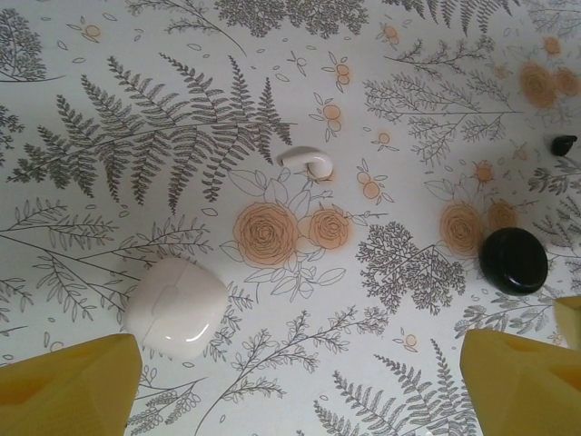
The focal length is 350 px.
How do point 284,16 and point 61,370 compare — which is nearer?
point 61,370

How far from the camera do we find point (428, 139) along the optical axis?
0.269 m

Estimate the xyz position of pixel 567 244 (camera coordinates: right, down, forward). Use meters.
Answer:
(0.227, 0.022, 0.289)

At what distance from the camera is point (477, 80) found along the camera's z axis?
298 millimetres

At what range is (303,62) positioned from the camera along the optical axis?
0.250 metres

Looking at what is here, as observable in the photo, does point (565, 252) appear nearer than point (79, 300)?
No

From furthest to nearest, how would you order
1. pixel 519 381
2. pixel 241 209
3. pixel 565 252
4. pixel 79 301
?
1. pixel 565 252
2. pixel 241 209
3. pixel 79 301
4. pixel 519 381

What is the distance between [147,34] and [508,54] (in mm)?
306

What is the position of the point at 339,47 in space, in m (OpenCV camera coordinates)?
(0.035, -0.128, 0.263)

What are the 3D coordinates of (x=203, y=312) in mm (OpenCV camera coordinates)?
(-46, 47, 179)

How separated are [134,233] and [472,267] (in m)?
0.228

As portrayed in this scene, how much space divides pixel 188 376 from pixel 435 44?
307mm

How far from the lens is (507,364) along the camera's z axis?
0.075m

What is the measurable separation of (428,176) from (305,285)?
12.6 cm

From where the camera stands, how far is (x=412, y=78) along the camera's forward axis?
0.910 feet

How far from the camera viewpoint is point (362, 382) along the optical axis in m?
0.214

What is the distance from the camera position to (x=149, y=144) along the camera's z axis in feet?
0.676

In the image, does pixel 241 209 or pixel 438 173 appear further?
pixel 438 173

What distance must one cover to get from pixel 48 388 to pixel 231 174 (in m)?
0.162

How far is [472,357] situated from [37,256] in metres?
0.197

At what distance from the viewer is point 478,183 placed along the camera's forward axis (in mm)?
275

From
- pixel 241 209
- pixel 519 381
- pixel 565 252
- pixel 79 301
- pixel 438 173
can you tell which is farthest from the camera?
pixel 565 252

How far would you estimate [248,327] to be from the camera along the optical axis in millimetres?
201
